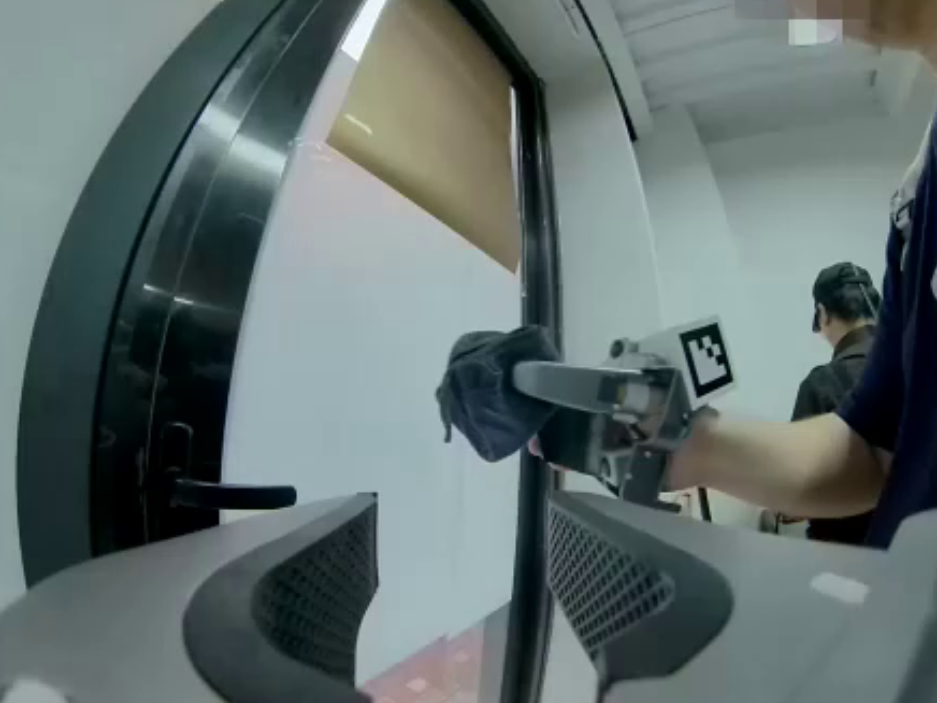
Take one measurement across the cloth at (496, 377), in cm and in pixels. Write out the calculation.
Physical span ≈ 9.9 cm
Edges: (496, 332), (496, 461)
Apparent span = 461 − 332 = 129 px
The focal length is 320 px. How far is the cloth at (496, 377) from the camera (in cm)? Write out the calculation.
Distance from the camera = focal length × physical span ÷ apparent span = 320 × 9.9 ÷ 129 = 24.6 cm
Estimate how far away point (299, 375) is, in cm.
37.9
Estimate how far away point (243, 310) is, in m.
0.311
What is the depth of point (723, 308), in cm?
94.9
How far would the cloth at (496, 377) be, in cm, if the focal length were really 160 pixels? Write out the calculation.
Distance from the camera = focal length × physical span ÷ apparent span = 160 × 9.9 ÷ 129 = 12.3 cm
